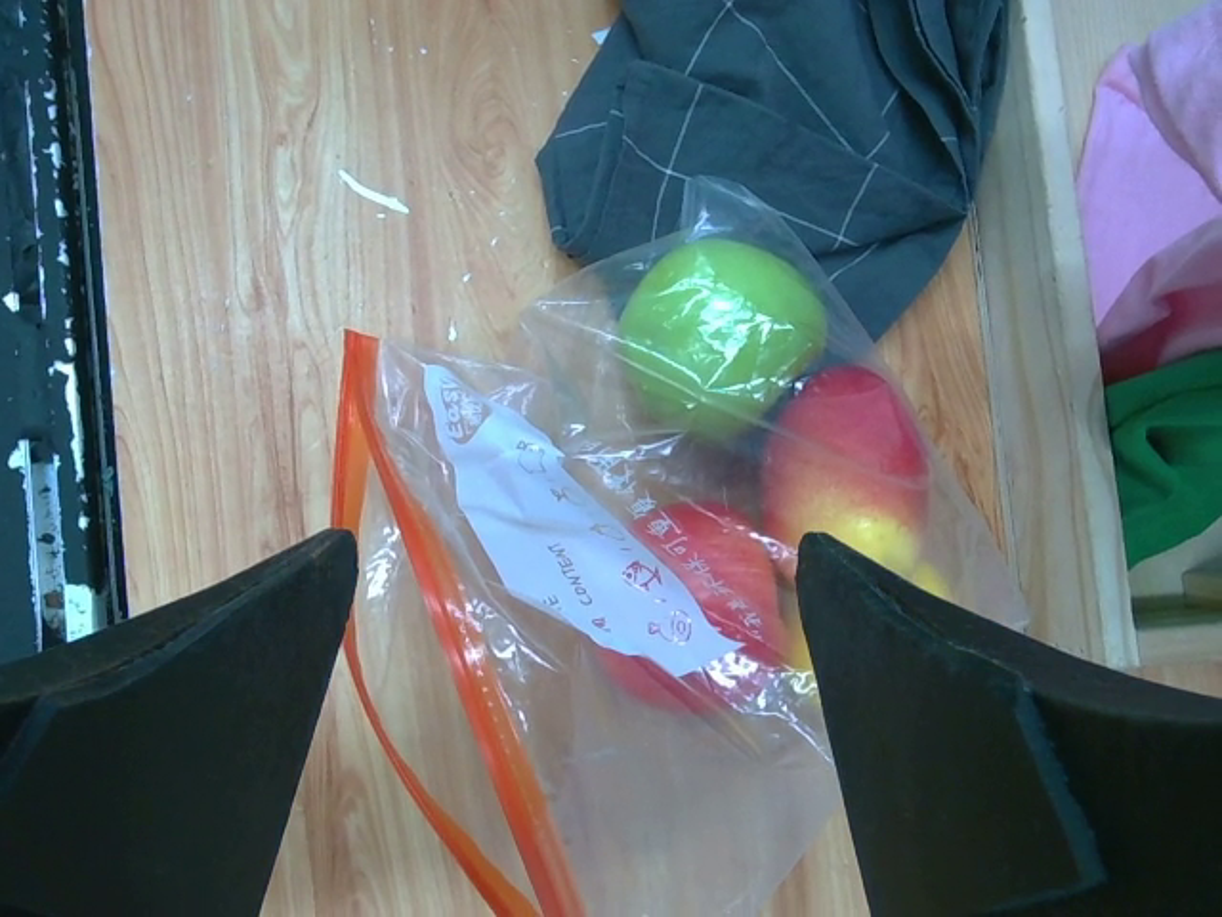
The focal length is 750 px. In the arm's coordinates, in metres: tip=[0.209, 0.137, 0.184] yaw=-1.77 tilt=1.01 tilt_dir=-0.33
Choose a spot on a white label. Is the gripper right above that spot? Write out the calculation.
White label: pixel (554, 543)
Going straight down, the gripper lands at: (525, 551)
Gap right in the image ≈ 0.010 m
Gap up in the image ≈ 0.003 m
Image right, in the arm's axes = (cos(yaw), sin(yaw)) = (cos(-1.77), sin(-1.77)) = (-0.198, -0.980)
Image up, in the arm's axes = (-sin(yaw), cos(yaw)) = (0.980, -0.198)
Move = gap right · image right + gap up · image up = 0.010 · (-0.198, -0.980) + 0.003 · (0.980, -0.198) = (0.001, -0.010) m
Target = tip + move = (0.209, 0.137) + (0.001, -0.010) = (0.210, 0.127) m
Distance to move = √(0.001² + (-0.010)²) = 0.010 m
Lined up (within 0.02 m)? 0.010 < 0.02, so yes
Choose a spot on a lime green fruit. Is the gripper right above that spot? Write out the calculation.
Lime green fruit: pixel (722, 323)
Going straight down, the gripper lands at: (525, 551)
Gap right in the image ≈ 0.069 m
Gap up in the image ≈ 0.080 m
Image right, in the arm's axes = (cos(yaw), sin(yaw)) = (cos(-1.77), sin(-1.77)) = (-0.198, -0.980)
Image up, in the arm's axes = (-sin(yaw), cos(yaw)) = (0.980, -0.198)
Move = gap right · image right + gap up · image up = 0.069 · (-0.198, -0.980) + 0.080 · (0.980, -0.198) = (0.065, -0.083) m
Target = tip + move = (0.209, 0.137) + (0.065, -0.083) = (0.274, 0.054) m
Distance to move = √(0.065² + (-0.083)²) = 0.105 m
Lined up (within 0.02 m)? 0.105 ≥ 0.02, so no
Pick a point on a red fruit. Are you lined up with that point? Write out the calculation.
Red fruit: pixel (846, 467)
Going straight down, the gripper lands at: (525, 551)
Gap right in the image ≈ 0.102 m
Gap up in the image ≈ 0.028 m
Image right, in the arm's axes = (cos(yaw), sin(yaw)) = (cos(-1.77), sin(-1.77)) = (-0.198, -0.980)
Image up, in the arm's axes = (-sin(yaw), cos(yaw)) = (0.980, -0.198)
Move = gap right · image right + gap up · image up = 0.102 · (-0.198, -0.980) + 0.028 · (0.980, -0.198) = (0.007, -0.106) m
Target = tip + move = (0.209, 0.137) + (0.007, -0.106) = (0.216, 0.031) m
Distance to move = √(0.007² + (-0.106)²) = 0.106 m
Lined up (within 0.02 m)? 0.106 ≥ 0.02, so no
